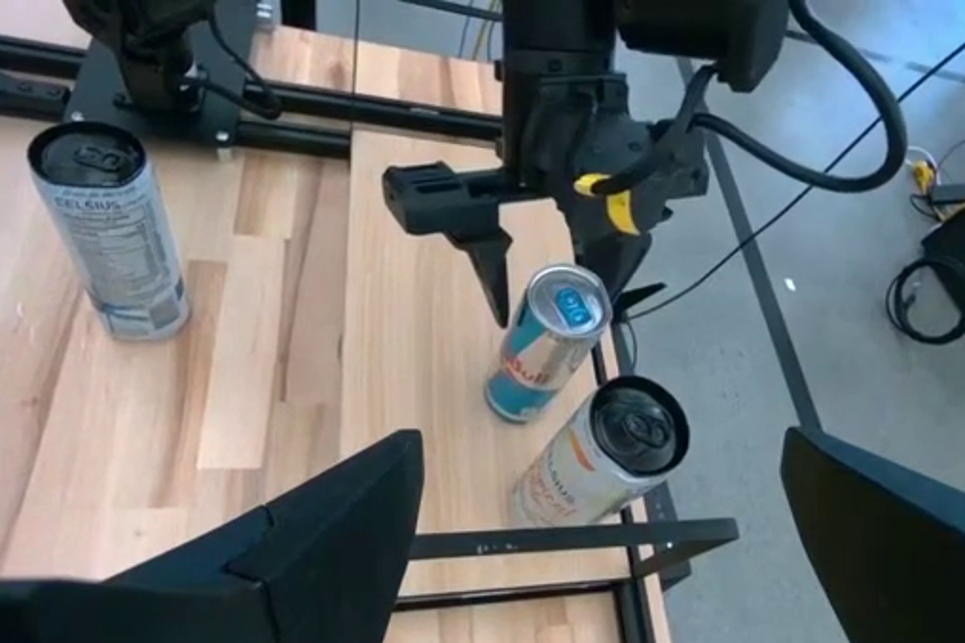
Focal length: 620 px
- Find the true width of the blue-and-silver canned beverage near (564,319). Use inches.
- 1.9 in
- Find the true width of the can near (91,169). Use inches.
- 2.3 in
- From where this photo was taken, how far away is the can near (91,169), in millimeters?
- 337 mm
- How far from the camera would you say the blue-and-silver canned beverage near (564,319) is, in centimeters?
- 36.0 cm
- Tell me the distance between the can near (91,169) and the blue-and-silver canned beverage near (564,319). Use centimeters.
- 27.5 cm
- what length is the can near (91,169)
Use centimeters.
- 15.6 cm
